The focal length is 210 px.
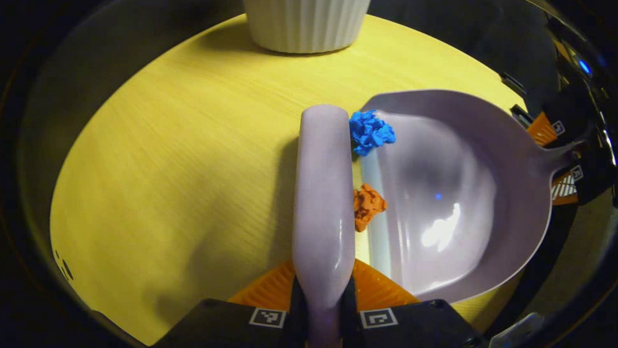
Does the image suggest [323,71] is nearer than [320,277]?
No

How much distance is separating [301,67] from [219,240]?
0.825ft

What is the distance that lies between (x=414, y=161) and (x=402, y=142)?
0.02 metres

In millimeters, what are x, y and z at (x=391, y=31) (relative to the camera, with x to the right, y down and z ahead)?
(170, -341, 301)

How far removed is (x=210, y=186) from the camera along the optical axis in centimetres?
17.6

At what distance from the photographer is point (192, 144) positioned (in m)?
0.19

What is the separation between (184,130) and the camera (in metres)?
0.20

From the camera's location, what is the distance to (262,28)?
8.13 inches

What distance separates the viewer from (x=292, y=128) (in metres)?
0.20

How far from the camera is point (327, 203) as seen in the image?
4.66 inches

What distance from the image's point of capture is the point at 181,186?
17.6 centimetres

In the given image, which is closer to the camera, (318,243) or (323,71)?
(318,243)

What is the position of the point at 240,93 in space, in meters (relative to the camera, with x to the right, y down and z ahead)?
(-0.085, -0.110, 0.220)

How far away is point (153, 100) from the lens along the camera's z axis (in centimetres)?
21.9

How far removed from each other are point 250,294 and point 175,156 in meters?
0.18

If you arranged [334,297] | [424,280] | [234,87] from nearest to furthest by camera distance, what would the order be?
[334,297], [424,280], [234,87]

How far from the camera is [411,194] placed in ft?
0.57

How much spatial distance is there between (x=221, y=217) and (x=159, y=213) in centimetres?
7.7

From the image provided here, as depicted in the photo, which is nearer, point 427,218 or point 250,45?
point 427,218

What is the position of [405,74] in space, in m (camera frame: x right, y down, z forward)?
(0.140, -0.165, 0.241)

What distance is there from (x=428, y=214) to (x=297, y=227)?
133mm

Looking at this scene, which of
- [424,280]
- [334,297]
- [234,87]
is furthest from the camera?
[234,87]

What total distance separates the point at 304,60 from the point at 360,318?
12.29 inches
